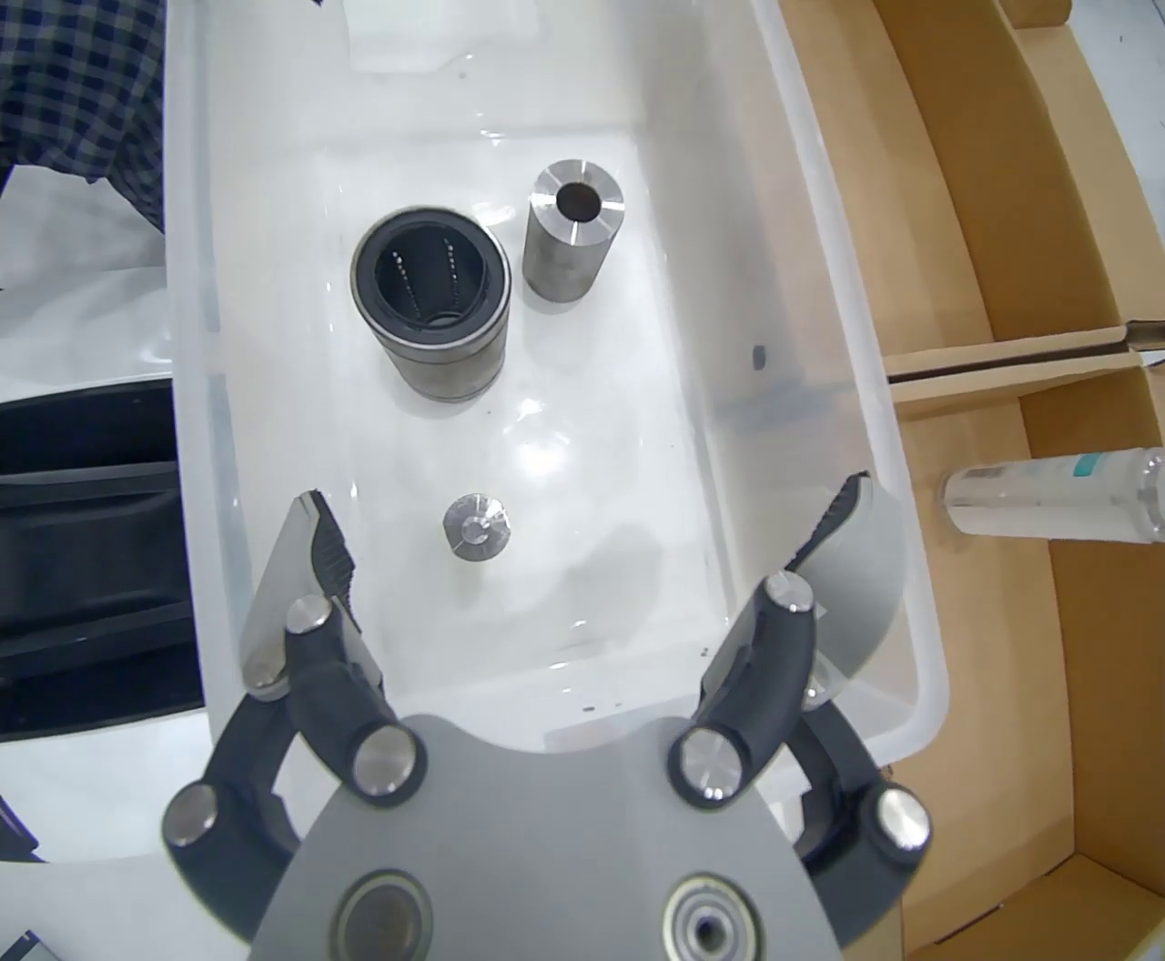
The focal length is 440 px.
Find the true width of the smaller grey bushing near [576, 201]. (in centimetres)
4
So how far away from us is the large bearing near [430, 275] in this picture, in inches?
7
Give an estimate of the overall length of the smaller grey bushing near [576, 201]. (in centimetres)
6
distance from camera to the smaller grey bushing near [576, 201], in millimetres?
175
